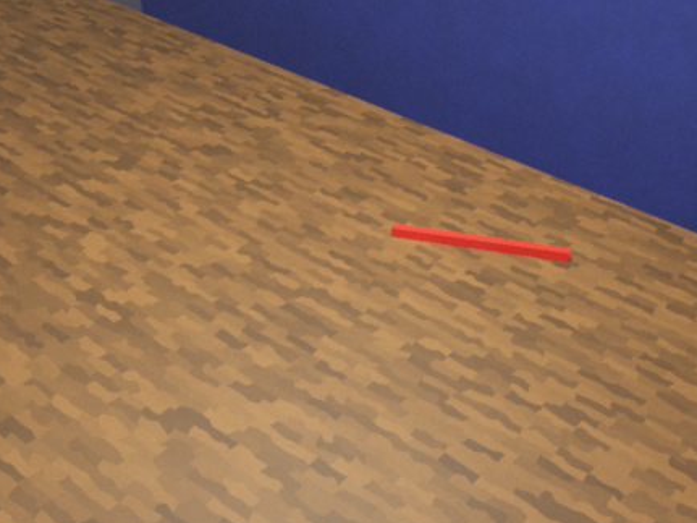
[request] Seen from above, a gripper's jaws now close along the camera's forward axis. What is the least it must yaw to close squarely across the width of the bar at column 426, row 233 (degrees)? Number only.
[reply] 11
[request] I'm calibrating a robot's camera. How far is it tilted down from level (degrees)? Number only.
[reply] 36
